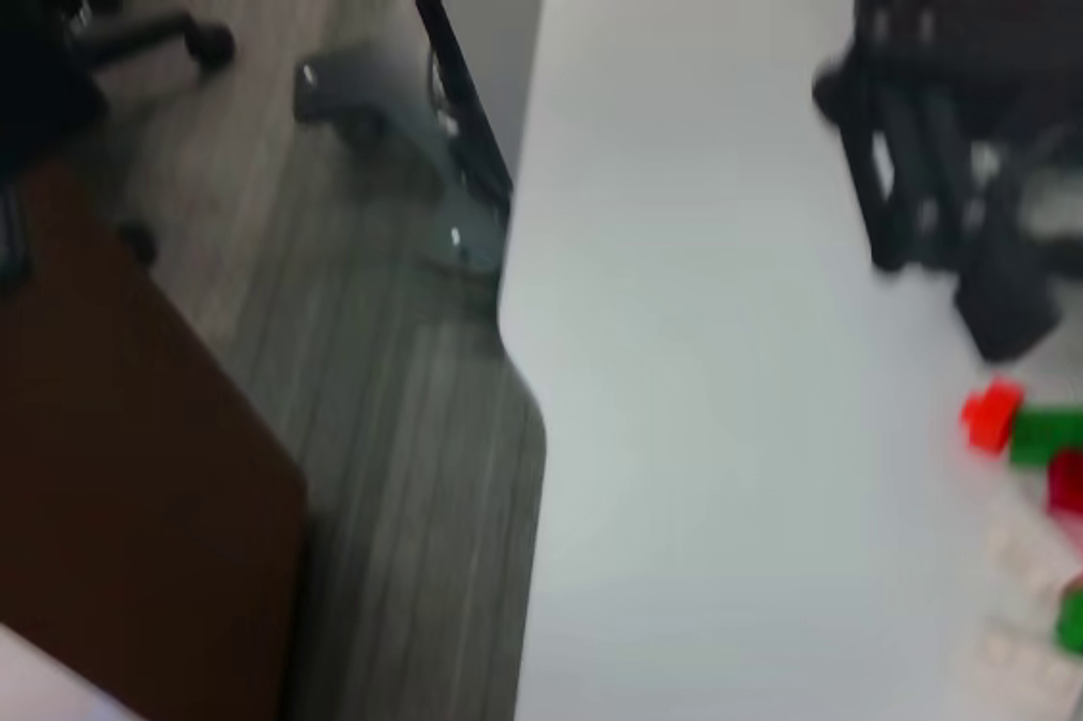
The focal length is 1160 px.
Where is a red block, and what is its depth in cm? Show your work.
Position in the image: (989, 412)
Opposite edges: (978, 446), (1002, 379)
Size in pixels = √((1002 - 978)² + (446 - 379)²) = 71 px
Physical size ≈ 2.1 cm
Distance from the camera = focal length × physical size / size in pixels = 1160 × 2.1 / 71 = 34.3 cm
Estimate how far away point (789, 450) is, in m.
0.37
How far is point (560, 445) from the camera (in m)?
0.39
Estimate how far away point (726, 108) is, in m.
0.45
